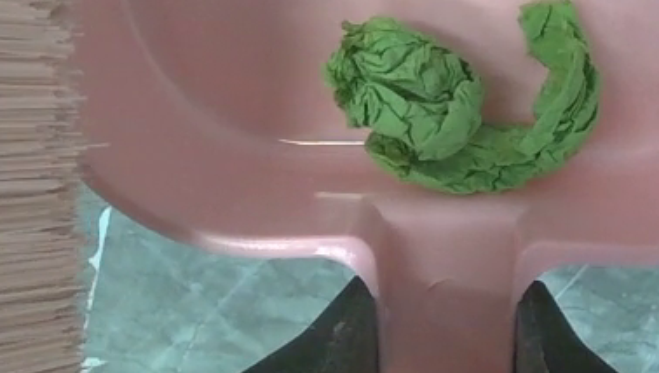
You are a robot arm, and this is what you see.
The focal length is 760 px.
> How far is the spot at pixel (396, 81) from where the picture was taken (centimetres)? Roughly is fine.
13cm.
> Determine the distance from the spot at pixel (100, 173) to the spot at pixel (410, 129). Give it in centimetres. Roughly is fine.
About 5cm.
> Could you work out the distance between the spot at pixel (396, 81) and the spot at pixel (337, 164) (centimetres)? Roughly is fine.
Just about 2cm.
> For this image, determine the depth of the spot at pixel (337, 164). Give it in centimetres. Roughly is fine.
15cm, roughly.
